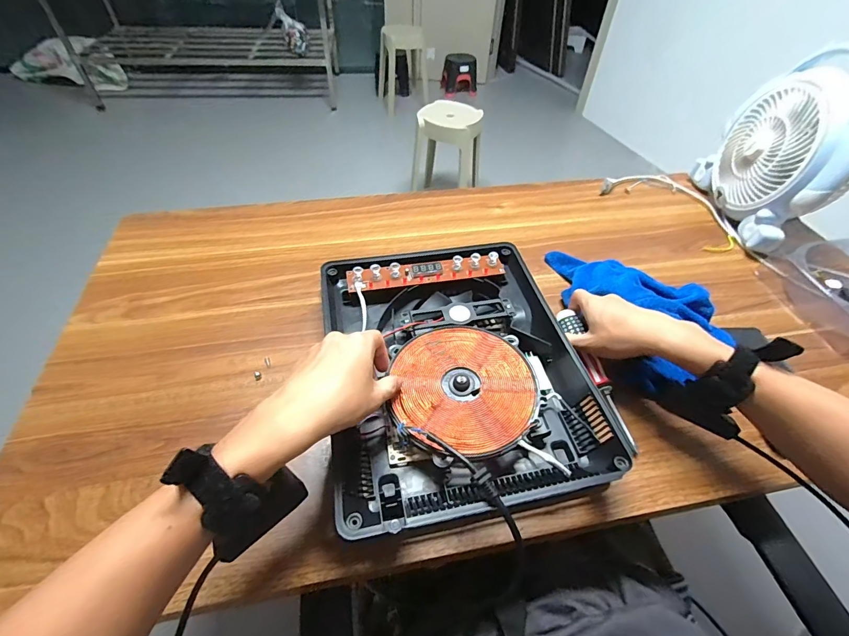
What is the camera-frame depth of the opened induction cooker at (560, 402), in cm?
46.0
